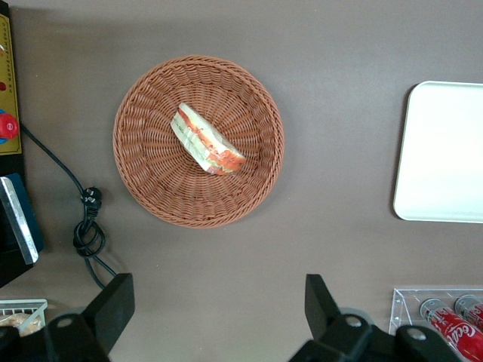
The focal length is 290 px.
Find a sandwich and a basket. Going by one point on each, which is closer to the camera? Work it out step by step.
Sandwich: at (206, 141), depth: about 44.2 cm
Basket: at (150, 188), depth: about 53.5 cm
Depths: 44.2 < 53.5
Closer to the camera: sandwich
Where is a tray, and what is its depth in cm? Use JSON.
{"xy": [445, 150], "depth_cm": 56.0}
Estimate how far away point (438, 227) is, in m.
0.59
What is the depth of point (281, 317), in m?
0.62
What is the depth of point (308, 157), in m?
0.56
